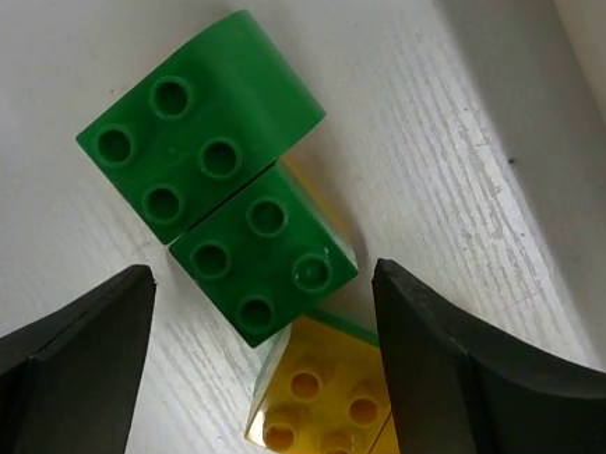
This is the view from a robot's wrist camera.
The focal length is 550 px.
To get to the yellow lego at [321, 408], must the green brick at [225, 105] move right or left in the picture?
Right.
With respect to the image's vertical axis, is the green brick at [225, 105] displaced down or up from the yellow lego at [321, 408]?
Up.
